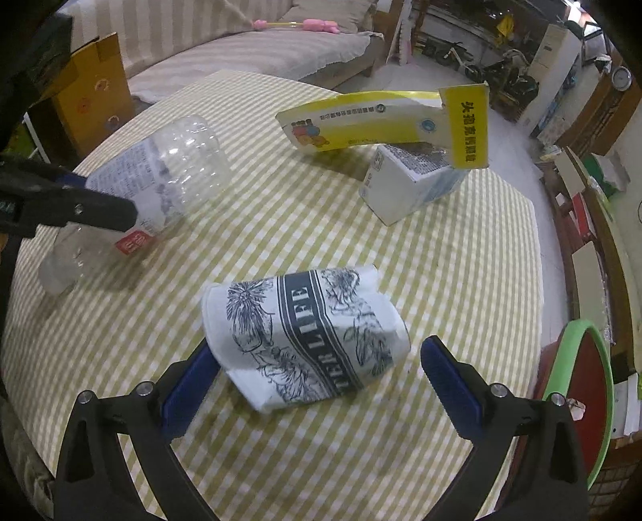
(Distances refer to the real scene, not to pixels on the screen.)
* **line length point [192, 305] to point [328, 145]:** 14.3 cm
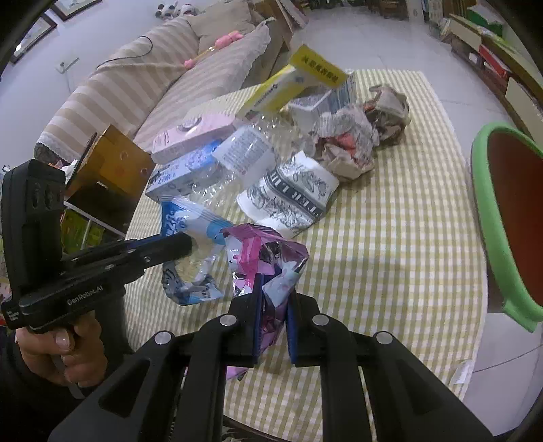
* **line length point [352, 355] to point [238, 383]:** 17.5 cm
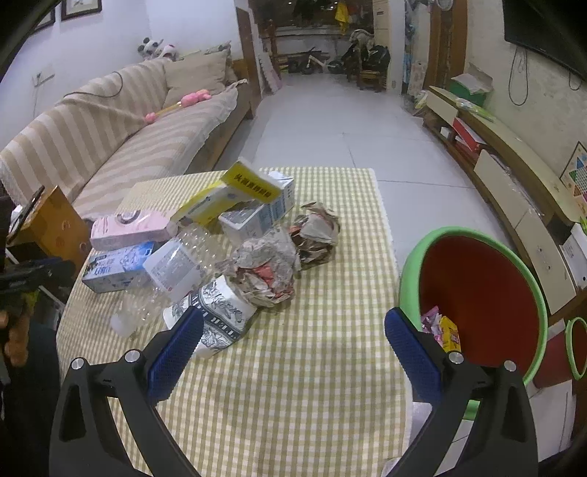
* **line length point [351, 261] to point [161, 238]:** 25.3 cm
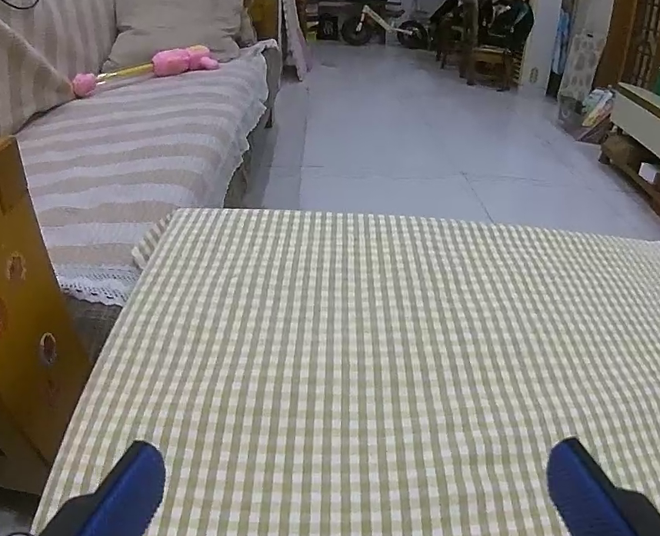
* **line length point [448, 147] to point [379, 157]:** 35.5 cm
